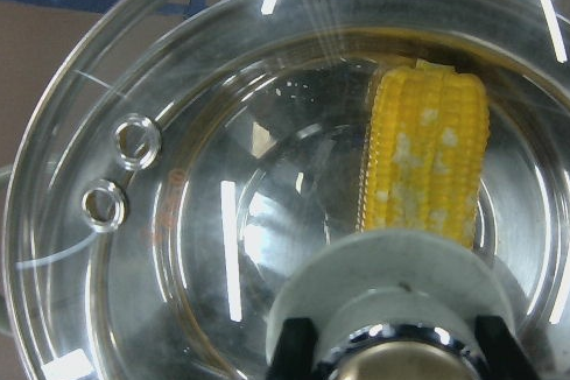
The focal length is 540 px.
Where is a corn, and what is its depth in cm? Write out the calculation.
Pixel: (431, 113)
Edges: (368, 143), (481, 159)
Size in pixels = sqrt((481 - 368)**2 + (159 - 143)**2) = 114 px
True size ~ 4.8 cm
Depth = focal length * true size / size in pixels = 540 * 4.8 / 114 = 22.7 cm
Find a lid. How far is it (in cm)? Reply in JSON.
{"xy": [190, 163], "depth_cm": 22.6}
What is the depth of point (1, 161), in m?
0.308
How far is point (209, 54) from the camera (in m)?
0.196
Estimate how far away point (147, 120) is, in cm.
19.5
